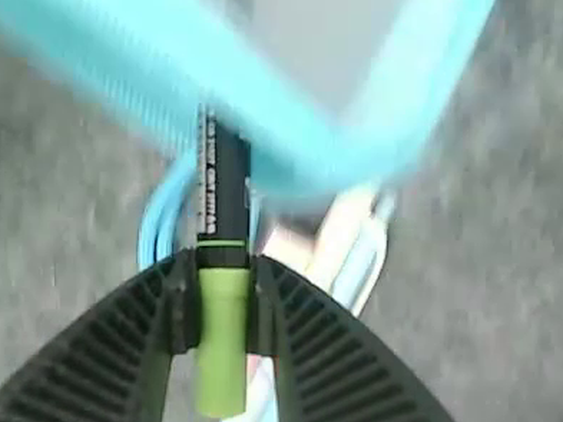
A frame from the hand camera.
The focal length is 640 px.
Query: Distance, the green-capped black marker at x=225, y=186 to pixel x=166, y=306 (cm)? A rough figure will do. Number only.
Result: 3
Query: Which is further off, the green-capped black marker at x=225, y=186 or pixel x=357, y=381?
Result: green-capped black marker at x=225, y=186
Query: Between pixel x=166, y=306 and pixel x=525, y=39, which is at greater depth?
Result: pixel x=525, y=39
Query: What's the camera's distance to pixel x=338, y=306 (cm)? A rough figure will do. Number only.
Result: 12
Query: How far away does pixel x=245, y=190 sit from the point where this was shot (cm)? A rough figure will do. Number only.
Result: 13
